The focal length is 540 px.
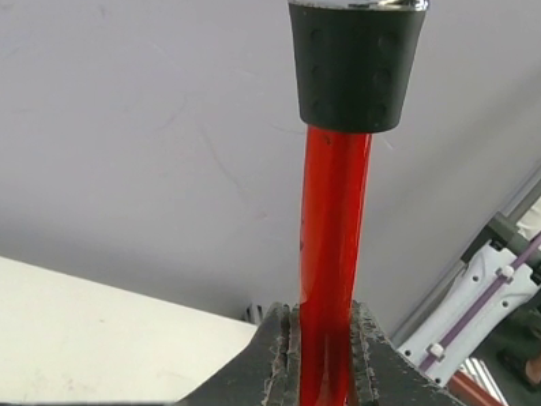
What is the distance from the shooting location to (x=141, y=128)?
69.6cm

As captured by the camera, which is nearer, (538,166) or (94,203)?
(94,203)

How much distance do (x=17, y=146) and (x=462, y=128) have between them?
0.586 metres

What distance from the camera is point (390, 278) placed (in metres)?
0.898

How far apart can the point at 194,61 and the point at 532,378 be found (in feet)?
9.109

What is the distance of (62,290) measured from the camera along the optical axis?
0.712 m

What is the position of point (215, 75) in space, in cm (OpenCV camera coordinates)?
(-6.4, -15.2, 67.1)

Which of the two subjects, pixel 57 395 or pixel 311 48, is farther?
pixel 57 395

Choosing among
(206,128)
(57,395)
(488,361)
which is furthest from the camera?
(488,361)

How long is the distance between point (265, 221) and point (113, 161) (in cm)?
22.5

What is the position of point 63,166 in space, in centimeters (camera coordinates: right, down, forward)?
(-25.9, -4.4, 70.9)

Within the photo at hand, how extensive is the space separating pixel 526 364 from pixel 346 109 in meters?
3.180

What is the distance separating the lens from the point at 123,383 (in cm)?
63.5

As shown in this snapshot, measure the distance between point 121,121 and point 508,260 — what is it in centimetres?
47.9

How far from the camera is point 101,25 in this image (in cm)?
62.5

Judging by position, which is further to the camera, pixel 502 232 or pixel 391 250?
pixel 391 250

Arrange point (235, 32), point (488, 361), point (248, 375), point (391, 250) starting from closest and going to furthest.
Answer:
point (248, 375)
point (235, 32)
point (391, 250)
point (488, 361)

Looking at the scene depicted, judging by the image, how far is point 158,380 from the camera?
663 mm

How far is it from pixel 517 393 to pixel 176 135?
2.565 meters

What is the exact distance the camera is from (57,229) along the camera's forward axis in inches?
29.78

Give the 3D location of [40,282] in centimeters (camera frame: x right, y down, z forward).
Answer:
(-29.2, 10.3, 70.6)

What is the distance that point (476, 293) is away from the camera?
17.99 inches

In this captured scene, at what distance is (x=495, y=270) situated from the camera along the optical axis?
462 millimetres
